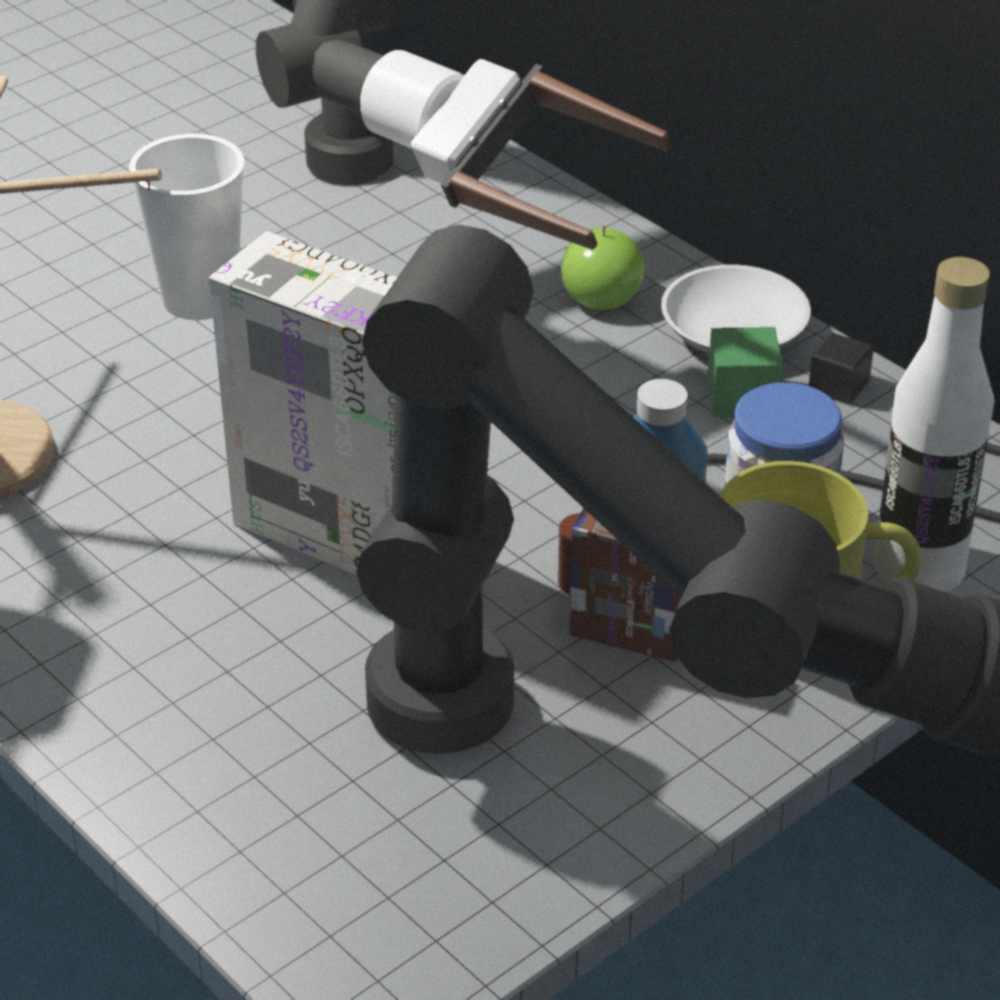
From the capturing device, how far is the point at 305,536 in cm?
152.6

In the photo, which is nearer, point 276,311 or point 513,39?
point 276,311

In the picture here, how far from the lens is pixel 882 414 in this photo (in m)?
1.652

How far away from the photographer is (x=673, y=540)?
1.168m

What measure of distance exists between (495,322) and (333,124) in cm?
70.2

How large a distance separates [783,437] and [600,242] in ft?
0.998

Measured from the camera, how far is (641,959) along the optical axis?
2.256 m

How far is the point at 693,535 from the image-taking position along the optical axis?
116.5 centimetres

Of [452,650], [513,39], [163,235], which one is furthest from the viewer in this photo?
[513,39]

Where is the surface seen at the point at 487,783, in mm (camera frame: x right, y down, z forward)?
(-7, 168, 1379)

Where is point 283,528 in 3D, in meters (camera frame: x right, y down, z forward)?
(-0.142, 0.019, 1.534)

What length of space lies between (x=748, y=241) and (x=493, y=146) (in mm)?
682

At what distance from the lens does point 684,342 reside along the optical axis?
1719mm

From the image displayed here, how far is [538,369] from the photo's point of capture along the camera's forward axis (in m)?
1.198

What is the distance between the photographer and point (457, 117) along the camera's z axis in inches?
60.59

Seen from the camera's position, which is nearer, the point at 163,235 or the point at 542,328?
the point at 163,235

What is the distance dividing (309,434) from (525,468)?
7.76 inches

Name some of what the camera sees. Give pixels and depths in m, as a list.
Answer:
- bottle (940,435): 1.422 m
- cup (190,216): 1.457 m
